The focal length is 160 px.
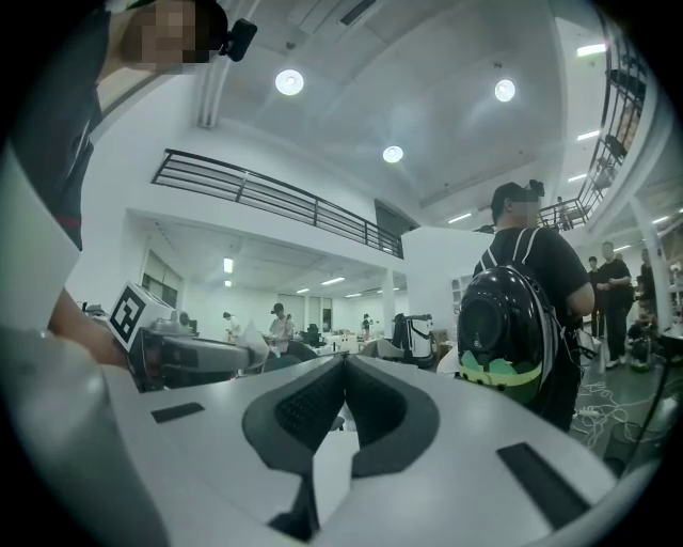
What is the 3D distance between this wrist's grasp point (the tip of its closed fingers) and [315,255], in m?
4.34

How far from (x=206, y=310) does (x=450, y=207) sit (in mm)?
13841

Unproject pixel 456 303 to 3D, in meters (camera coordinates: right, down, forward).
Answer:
(3.295, 0.897, 4.092)

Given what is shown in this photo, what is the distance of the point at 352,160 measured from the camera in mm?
5125

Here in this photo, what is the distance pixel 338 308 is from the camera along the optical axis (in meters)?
8.91

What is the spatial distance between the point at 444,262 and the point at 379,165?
427.8cm

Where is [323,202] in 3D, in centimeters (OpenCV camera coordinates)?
(-53.2, -197.4, 427.1)

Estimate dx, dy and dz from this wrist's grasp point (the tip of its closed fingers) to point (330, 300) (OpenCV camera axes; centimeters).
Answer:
(-71.1, 151.5, 891.9)

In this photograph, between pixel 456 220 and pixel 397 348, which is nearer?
pixel 397 348

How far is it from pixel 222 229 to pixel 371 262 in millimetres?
3781

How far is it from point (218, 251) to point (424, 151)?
7975 mm

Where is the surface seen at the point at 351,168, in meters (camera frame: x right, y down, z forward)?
(0.322, -3.892, 5.365)

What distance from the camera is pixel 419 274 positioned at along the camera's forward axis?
5229mm

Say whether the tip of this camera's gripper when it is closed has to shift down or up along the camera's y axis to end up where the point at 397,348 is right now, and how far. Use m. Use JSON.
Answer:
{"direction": "down", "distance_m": 1.163}

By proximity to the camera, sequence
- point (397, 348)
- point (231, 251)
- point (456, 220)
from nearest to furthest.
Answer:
point (397, 348)
point (231, 251)
point (456, 220)

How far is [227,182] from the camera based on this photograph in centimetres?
289.3

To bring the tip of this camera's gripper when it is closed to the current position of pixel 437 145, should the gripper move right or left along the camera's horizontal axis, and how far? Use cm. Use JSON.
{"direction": "right", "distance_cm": 363.6}

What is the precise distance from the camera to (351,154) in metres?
4.90

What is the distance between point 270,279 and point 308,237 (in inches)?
141.96

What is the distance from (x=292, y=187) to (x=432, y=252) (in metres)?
4.73

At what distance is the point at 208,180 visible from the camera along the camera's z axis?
2709 mm

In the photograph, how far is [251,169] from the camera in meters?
3.38

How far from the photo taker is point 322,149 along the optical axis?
180.17 inches

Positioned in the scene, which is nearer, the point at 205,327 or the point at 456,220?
the point at 205,327

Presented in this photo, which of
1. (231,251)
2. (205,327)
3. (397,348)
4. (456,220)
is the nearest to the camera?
(397,348)

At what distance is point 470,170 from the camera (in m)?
5.47

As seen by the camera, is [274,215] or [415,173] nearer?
[274,215]
